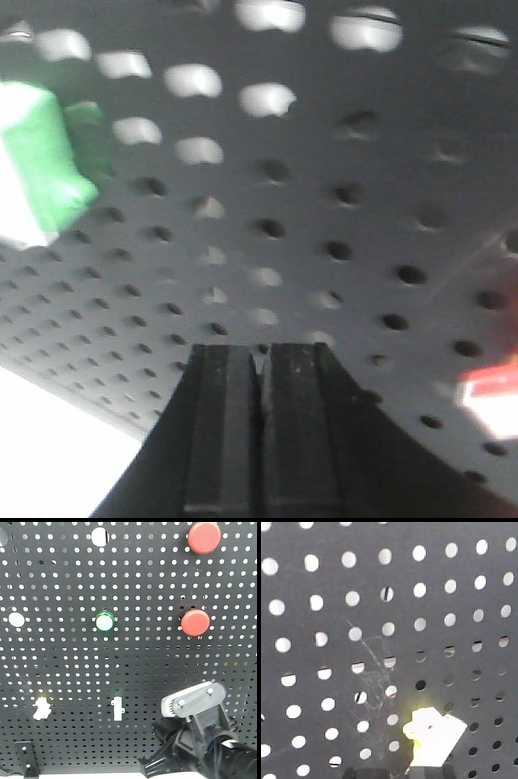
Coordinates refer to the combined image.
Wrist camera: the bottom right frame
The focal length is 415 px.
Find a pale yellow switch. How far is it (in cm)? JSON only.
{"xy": [433, 738], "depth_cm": 20.8}
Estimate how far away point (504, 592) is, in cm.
20.7
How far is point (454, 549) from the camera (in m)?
0.189
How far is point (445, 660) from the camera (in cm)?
21.0
